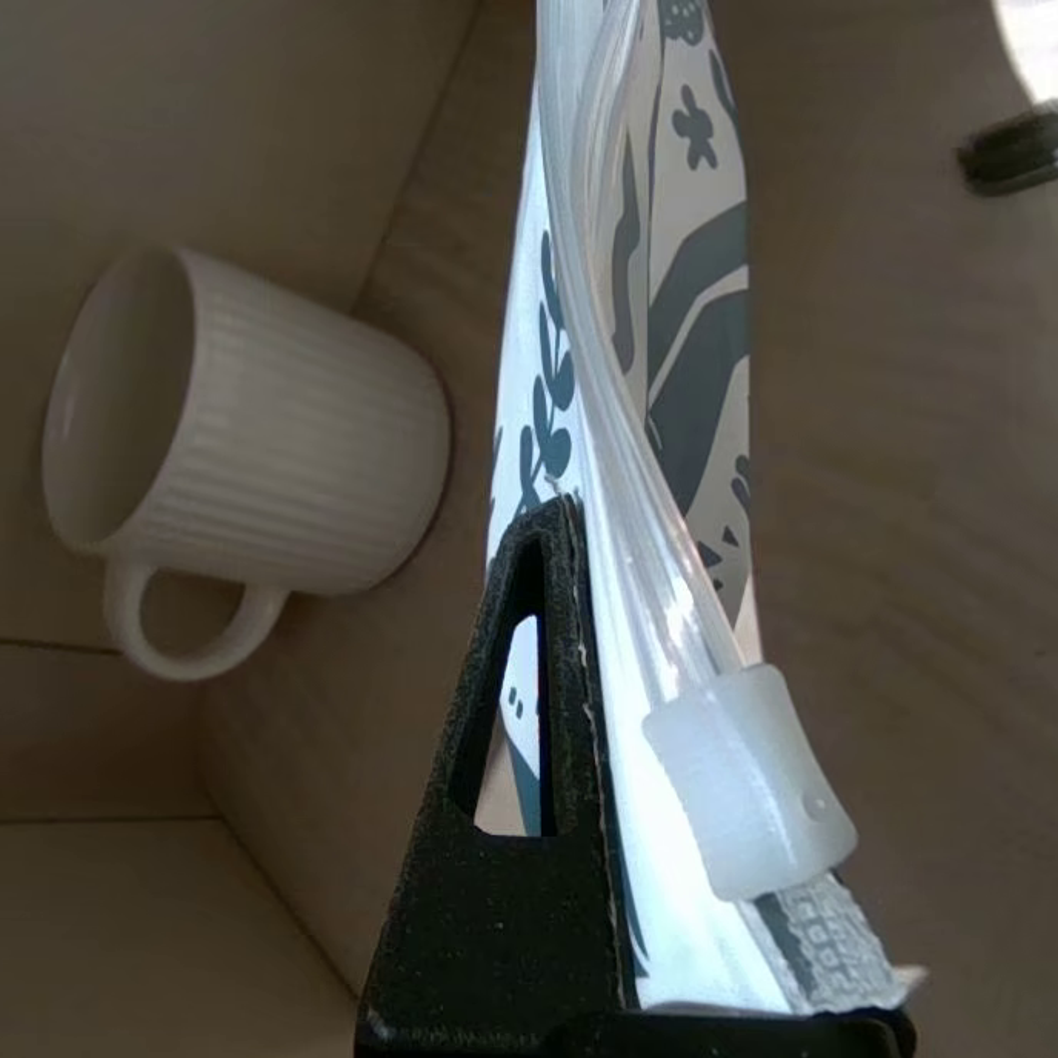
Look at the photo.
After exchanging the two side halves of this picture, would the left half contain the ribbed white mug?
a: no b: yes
a: no
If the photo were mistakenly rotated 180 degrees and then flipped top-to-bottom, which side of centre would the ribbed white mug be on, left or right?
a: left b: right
b: right
